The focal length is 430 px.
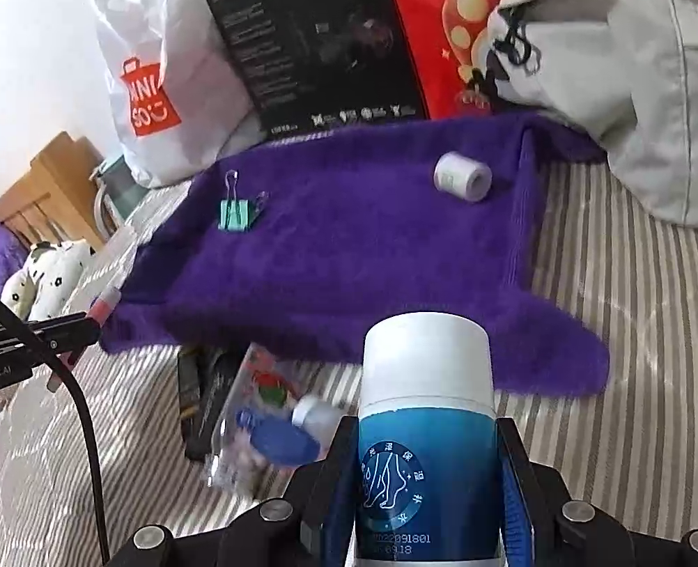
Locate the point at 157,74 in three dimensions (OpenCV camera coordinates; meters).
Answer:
(-0.229, -0.238, 0.416)

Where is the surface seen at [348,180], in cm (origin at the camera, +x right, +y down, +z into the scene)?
(-0.2, -9.2, 37.6)

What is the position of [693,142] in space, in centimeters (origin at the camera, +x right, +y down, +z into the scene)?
(18.3, -8.5, 17.0)

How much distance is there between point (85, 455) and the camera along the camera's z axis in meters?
0.287

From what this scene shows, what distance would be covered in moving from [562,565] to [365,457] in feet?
0.165

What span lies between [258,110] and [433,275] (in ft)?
1.160

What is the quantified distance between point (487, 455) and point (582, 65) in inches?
9.44

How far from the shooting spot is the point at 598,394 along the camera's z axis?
0.174 m

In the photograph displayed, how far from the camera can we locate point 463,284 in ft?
0.816

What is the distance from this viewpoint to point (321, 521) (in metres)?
0.071

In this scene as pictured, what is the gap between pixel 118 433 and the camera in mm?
288

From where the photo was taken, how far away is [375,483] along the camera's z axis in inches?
3.42

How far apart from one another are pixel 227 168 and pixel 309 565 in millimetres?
435

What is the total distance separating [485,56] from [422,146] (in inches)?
3.85

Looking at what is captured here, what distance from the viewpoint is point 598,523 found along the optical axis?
60 mm

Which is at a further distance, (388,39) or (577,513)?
(388,39)

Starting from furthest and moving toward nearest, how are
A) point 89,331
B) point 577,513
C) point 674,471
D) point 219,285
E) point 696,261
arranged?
point 219,285, point 89,331, point 696,261, point 674,471, point 577,513

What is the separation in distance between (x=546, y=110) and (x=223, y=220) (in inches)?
12.27

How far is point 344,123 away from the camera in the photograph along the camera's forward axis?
0.460 m

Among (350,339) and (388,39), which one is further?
(388,39)

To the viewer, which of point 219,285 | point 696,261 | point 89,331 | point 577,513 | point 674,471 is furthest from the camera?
point 219,285

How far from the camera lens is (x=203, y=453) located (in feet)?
0.712
